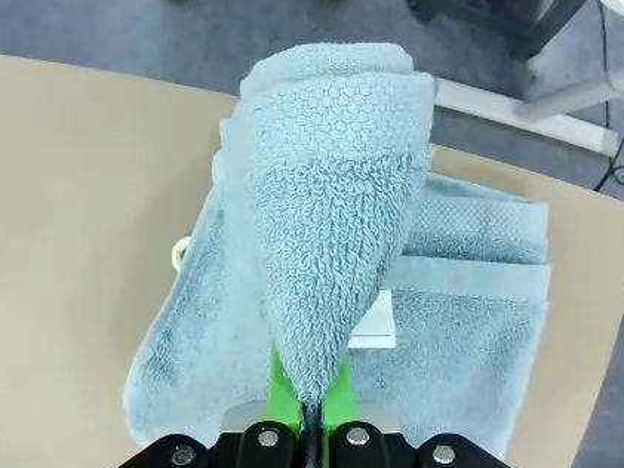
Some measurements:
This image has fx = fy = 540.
**Question:** Work out how far the spot at (448, 286) is from the spot at (92, 382). (Unit: mm) No need to be exact. Digits only.
**Answer:** 209

**Question:** At what distance from the camera does the spot at (134, 402) appear, in mm? No need to be exact. Digits only.
**Answer:** 256

**Question:** what is distance of the spot at (21, 215) to the camera
(Unit: mm) No need to be exact. Digits only.
**Answer:** 283

**Question:** Which is the far one, the spot at (509, 329) or the spot at (553, 86)?
**Answer:** spot at (553, 86)

